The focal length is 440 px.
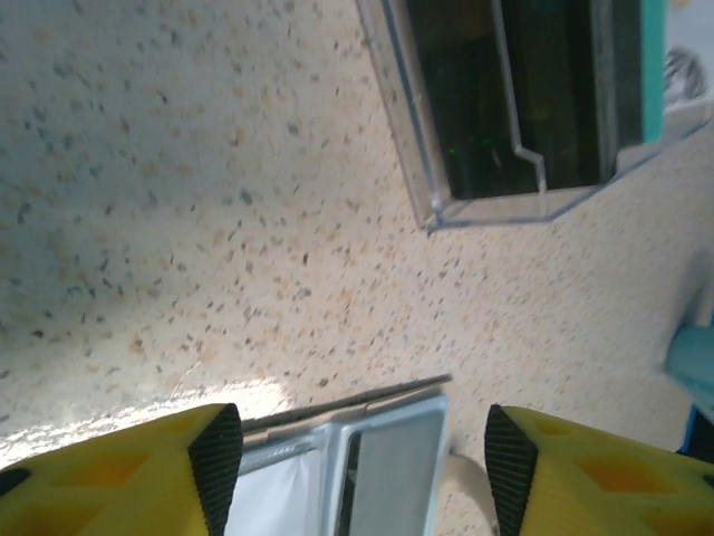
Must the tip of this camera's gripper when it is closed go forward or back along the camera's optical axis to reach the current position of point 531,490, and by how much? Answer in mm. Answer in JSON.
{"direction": "back", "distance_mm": 23}

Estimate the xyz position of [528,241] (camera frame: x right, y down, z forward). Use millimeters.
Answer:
(91, -14, 231)

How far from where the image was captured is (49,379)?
108 mm

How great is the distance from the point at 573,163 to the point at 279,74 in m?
0.100

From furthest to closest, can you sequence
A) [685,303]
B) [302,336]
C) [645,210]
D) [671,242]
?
[685,303] → [671,242] → [645,210] → [302,336]

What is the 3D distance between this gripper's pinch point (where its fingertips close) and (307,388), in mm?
69

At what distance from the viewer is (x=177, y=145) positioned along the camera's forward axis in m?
0.117

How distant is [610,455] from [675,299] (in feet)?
1.402

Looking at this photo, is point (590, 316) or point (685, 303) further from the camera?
point (685, 303)

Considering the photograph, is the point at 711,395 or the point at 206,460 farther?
the point at 711,395

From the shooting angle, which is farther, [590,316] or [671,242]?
[671,242]

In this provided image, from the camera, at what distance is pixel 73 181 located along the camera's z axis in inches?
4.08

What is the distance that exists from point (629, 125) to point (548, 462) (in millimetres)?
148

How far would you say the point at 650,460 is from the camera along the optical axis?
2.56 inches

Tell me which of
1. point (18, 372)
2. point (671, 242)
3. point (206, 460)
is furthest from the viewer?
point (671, 242)

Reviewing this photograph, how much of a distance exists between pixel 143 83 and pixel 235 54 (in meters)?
0.027

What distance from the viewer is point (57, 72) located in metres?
0.098

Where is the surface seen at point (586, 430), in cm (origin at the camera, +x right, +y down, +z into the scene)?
(4.0, 2.9, 7.5)

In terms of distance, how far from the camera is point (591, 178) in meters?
0.146

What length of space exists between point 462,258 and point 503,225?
3.3 centimetres

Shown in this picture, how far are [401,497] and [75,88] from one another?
0.640 feet

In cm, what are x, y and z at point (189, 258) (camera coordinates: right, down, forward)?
(-4.8, -0.3, 12.4)

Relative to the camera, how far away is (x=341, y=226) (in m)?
0.155

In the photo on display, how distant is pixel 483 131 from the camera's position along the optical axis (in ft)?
0.502

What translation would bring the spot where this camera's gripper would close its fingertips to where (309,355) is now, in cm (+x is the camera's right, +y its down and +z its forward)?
(-1.8, -0.3, 6.3)

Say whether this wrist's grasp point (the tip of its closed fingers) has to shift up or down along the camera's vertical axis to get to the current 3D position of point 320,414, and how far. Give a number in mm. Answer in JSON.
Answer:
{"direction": "down", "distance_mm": 21}

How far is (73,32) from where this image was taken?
9.8 centimetres
